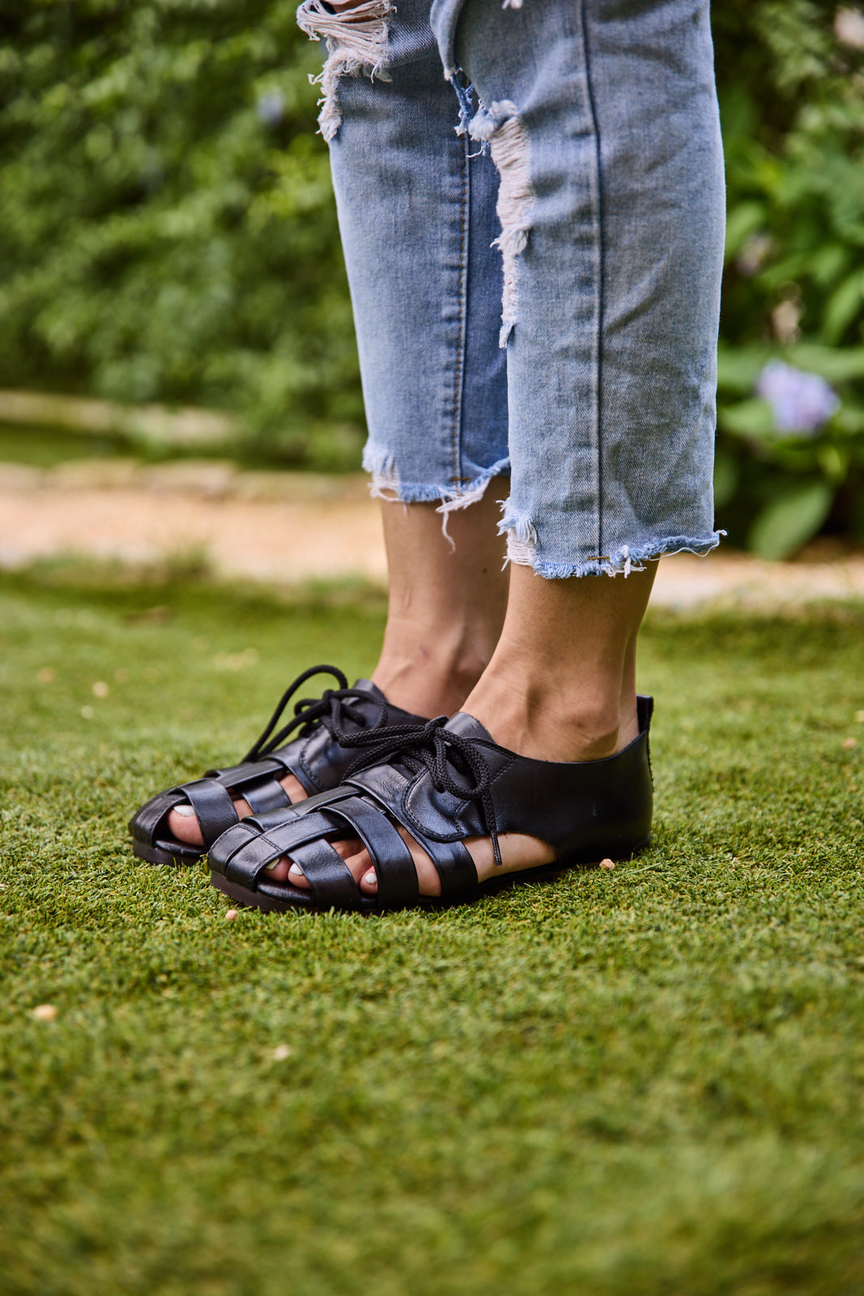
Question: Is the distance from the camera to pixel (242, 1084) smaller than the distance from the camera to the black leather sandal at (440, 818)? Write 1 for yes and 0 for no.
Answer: 1

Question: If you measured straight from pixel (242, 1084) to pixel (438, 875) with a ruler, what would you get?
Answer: 19.5 cm

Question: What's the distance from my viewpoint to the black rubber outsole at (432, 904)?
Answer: 86.9 cm

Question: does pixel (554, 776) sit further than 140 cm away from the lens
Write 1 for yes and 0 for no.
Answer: 0

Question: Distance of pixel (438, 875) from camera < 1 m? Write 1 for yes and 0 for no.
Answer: 1

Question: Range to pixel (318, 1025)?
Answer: 73.8 cm

